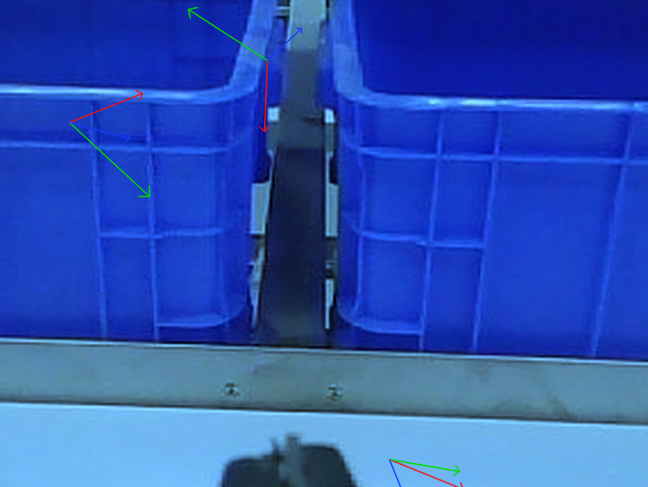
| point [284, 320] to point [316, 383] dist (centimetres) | 4 |
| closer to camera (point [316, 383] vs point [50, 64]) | point [316, 383] |
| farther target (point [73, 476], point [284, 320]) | point [284, 320] |
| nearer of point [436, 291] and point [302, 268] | point [436, 291] |
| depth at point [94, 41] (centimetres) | 83 |
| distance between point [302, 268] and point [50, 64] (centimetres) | 29 |
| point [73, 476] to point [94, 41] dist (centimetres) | 40 |
